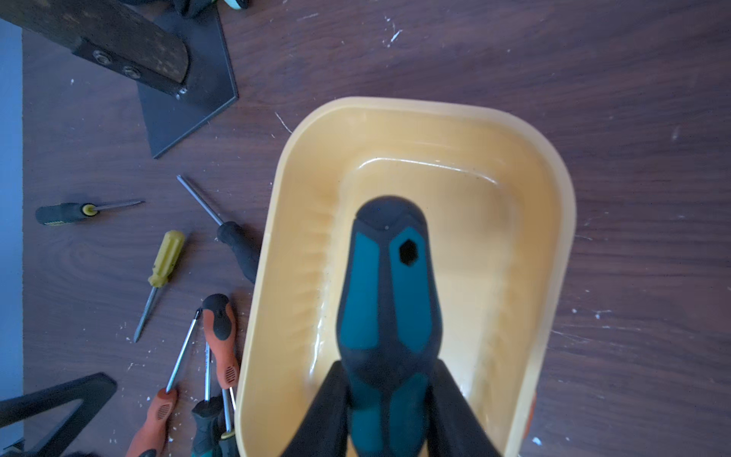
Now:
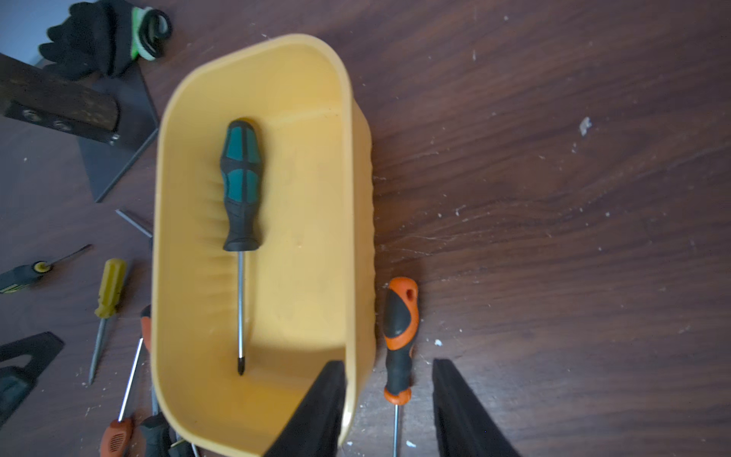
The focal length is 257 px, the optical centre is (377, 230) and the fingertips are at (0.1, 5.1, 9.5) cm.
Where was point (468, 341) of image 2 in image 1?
[572, 452]
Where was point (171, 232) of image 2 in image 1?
[276, 266]
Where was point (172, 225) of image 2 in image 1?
[277, 259]
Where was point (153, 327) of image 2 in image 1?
[245, 356]
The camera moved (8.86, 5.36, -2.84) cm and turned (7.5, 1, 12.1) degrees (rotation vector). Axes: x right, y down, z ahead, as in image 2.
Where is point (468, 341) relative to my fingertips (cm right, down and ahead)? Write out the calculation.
Match in image 1: (572, 452)
Lens distortion: small
Corrected for the turn = (572, 452) rotated by (-7.5, -1, -12.1) degrees = (638, 460)
Parallax in x = 638 − 468 = 170 px
Pixels from centre = 638 − 377 = 261 px
Depth = (focal length × move right − pixels from centre × move ahead) / parallax = (257 × 8.86 − 261 × (-2.84)) / 170 = (2277.02 − (-741.24)) / 170 = 3018.26 / 170 = 17.8 cm
Right of the camera ≈ 6.3 cm
Down from the camera ≈ 7.2 cm
Offset = (right, down, depth) − fingertips = (6.3, 7.2, 17.8) − (0.1, 5.1, 9.5) = (6.2, 2.1, 8.3) cm
Would closing now pinch that exact spot? no
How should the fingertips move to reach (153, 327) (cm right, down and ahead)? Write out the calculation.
Match in image 1: (245, 356)
Lens distortion: small
Corrected for the turn = (245, 356) rotated by (-7.5, -1, -12.1) degrees = (264, 431)
Parallax in x = 264 − 153 = 111 px
Pixels from centre = 264 − 377 = -113 px
Depth = (focal length × move right − pixels from centre × move ahead) / parallax = (257 × 8.86 − (-113) × (-2.84)) / 111 = (2277.02 − 320.92) / 111 = 1956.1 / 111 = 17.6 cm
Right of the camera ≈ -15.5 cm
Down from the camera ≈ 6.3 cm
Offset = (right, down, depth) − fingertips = (-15.5, 6.3, 17.6) − (0.1, 5.1, 9.5) = (-15.6, 1.2, 8.1) cm
Would closing now pinch that exact spot? no
